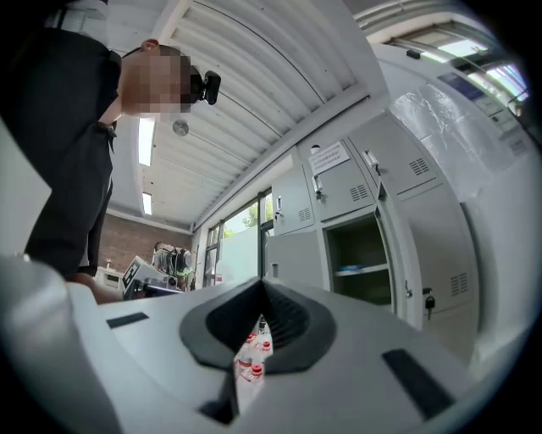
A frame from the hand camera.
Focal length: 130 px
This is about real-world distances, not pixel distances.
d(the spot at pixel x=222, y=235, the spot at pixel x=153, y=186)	2.04 m
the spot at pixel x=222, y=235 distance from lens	3.22 m
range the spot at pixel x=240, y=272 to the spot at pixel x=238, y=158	2.02 m
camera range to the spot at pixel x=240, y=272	2.22 m
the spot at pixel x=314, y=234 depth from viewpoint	0.62 m
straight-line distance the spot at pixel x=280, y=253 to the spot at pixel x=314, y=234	0.20 m
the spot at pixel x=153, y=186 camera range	2.30 m
